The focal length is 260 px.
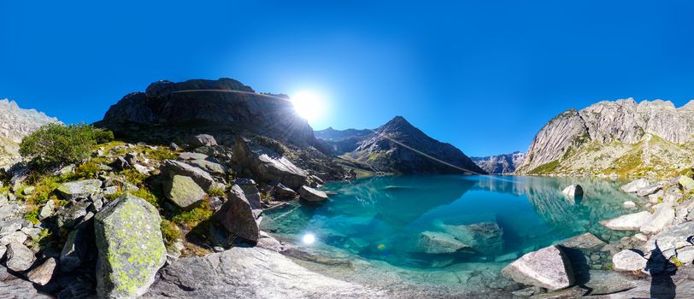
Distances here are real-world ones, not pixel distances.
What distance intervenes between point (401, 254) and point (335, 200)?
24.2m

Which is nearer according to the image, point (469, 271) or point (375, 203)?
point (469, 271)

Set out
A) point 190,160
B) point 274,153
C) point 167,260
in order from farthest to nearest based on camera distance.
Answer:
point 274,153 → point 190,160 → point 167,260

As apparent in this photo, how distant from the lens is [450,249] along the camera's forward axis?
763 inches

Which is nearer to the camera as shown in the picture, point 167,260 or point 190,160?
point 167,260

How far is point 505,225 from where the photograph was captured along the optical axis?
2811 centimetres

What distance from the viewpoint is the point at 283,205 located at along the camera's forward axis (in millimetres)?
31797

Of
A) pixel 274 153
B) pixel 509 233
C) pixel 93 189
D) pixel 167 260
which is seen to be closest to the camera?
pixel 167 260

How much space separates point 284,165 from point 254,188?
1253 centimetres

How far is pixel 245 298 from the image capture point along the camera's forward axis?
998 cm

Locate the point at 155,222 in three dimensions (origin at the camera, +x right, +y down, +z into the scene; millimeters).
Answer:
(-8514, 3257, 11406)

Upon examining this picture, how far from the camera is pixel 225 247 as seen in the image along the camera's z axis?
14.8 m

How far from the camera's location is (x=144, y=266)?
376 inches

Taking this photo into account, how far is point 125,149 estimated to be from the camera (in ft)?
82.0

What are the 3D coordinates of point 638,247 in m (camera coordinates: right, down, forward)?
(18.11, 6.09, 15.92)

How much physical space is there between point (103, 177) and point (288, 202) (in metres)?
19.9

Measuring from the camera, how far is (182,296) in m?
9.48

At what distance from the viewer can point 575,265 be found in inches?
571

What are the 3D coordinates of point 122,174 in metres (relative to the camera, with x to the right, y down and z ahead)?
(-15.78, 1.77, 18.00)

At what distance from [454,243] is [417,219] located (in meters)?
11.4

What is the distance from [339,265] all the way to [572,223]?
88.7ft

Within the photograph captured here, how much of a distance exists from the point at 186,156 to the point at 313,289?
2681 centimetres

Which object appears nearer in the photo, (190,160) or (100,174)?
(100,174)
